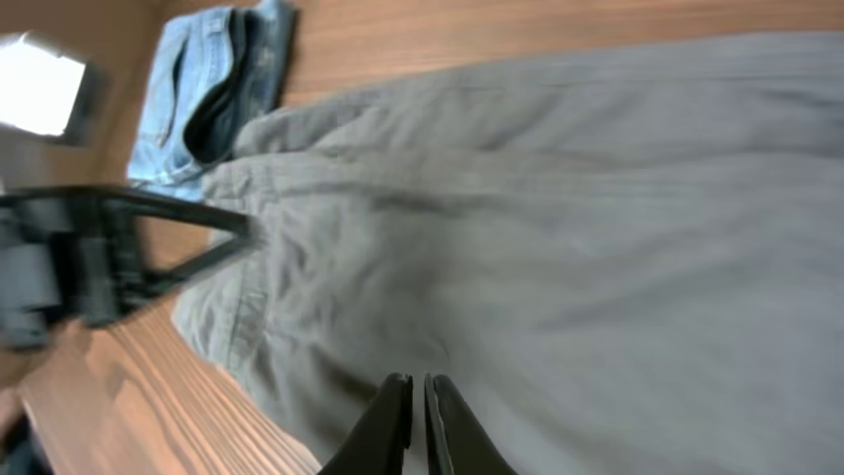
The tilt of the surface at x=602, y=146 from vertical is 90 deg.
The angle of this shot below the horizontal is 54 deg.
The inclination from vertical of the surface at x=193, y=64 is 85 deg.
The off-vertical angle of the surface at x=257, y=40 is 58 deg.
